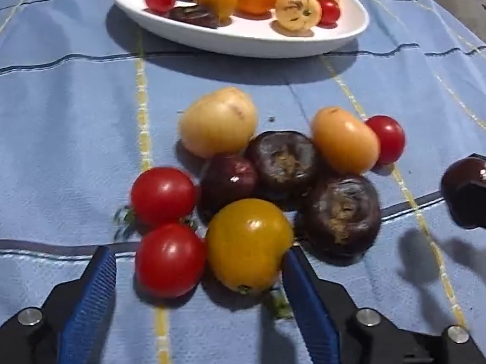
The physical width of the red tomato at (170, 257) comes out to 2.8cm.
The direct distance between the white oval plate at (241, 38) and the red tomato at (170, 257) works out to 15.3cm.
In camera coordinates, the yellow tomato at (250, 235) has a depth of 12.2cm.
